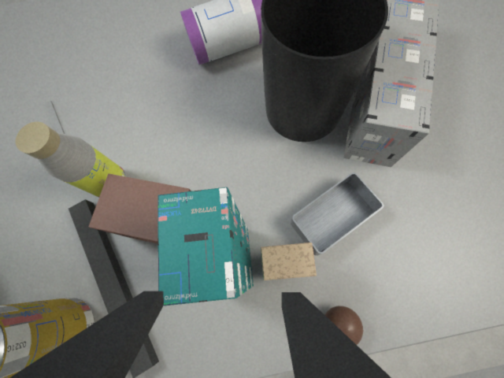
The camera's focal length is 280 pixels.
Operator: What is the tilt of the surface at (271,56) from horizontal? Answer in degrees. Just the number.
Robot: 90
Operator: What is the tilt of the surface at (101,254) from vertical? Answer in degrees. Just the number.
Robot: 89
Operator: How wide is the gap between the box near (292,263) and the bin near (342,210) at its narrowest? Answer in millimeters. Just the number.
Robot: 12
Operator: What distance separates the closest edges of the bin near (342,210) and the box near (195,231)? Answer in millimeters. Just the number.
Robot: 52
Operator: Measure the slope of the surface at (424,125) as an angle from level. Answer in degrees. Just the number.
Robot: 0
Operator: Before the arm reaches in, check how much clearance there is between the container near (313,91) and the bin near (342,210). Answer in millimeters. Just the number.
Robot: 64
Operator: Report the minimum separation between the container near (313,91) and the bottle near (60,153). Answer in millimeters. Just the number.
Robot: 196
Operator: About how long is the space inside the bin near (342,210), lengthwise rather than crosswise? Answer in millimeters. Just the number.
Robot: 88
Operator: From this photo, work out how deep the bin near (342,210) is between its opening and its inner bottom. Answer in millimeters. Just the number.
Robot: 29
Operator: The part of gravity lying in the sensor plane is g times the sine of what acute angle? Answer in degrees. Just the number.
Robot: 17
